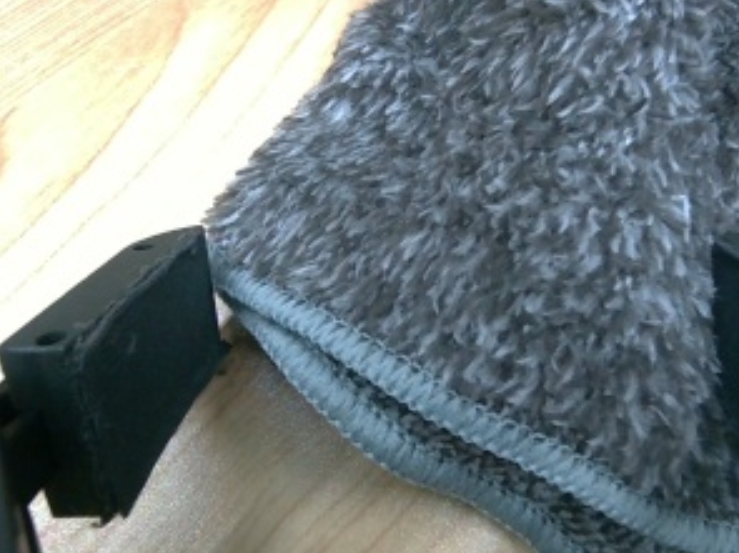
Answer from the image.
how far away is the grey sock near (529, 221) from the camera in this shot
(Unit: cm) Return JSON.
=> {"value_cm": 9.2}
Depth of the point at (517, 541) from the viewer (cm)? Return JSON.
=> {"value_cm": 10.1}
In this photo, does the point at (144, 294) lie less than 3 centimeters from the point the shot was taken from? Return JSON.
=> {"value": false}
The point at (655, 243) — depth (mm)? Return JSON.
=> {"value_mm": 89}
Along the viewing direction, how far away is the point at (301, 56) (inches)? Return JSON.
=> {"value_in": 5.1}
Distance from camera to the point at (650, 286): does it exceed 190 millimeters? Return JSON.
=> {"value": false}
